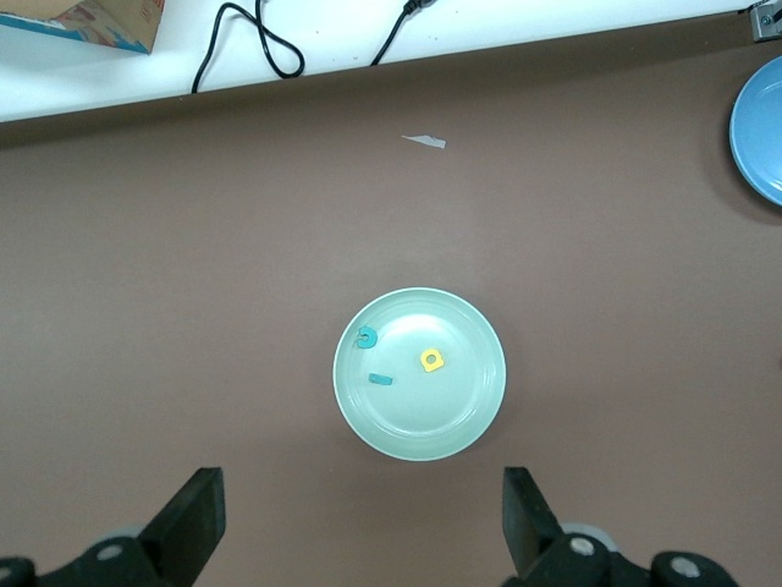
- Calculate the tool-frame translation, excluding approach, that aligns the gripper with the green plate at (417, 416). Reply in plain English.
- It's 1.4 inches right and 4.3 inches down.
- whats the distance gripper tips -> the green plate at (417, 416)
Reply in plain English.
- My estimate: 15.9 inches.
